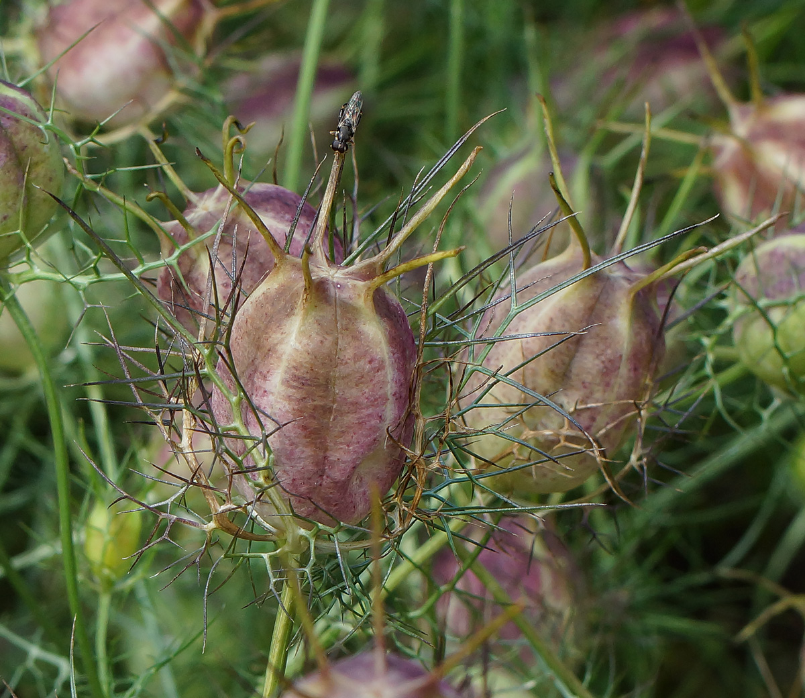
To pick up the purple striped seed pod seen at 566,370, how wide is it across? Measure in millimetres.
roughly 20 millimetres
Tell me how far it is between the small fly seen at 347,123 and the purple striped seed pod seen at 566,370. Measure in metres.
About 0.038 metres apart.
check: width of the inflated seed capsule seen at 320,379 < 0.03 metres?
yes
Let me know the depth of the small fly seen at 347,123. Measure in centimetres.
About 12.6 centimetres.
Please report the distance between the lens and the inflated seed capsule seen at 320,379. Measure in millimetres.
Roughly 123 millimetres from the viewpoint.
